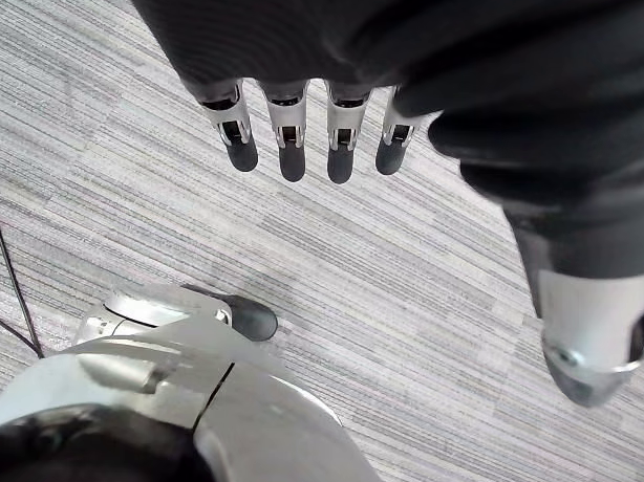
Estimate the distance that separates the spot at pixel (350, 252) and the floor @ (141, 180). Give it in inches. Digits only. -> 15.1
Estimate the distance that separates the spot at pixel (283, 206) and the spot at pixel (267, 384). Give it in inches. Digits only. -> 17.8
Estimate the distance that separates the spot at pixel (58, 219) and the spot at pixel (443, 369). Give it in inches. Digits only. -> 28.3
